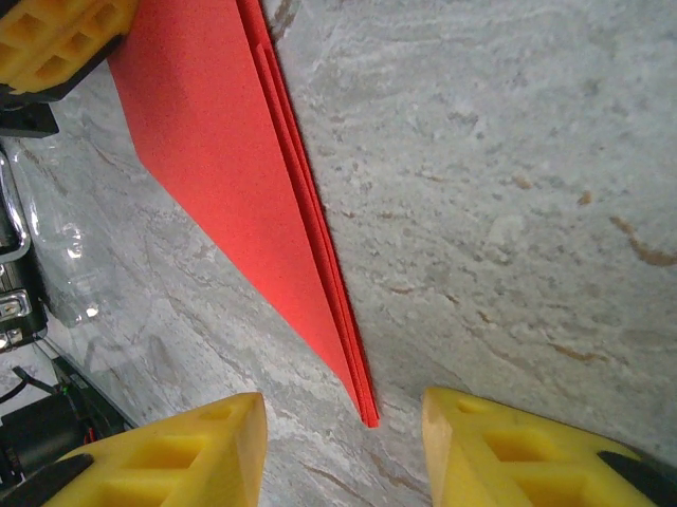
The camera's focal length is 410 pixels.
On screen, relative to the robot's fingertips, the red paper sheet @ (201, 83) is higher.
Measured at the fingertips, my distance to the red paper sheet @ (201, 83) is 0.098 meters.
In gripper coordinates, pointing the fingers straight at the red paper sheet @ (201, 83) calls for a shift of 0.041 meters to the left and 0.066 meters up.
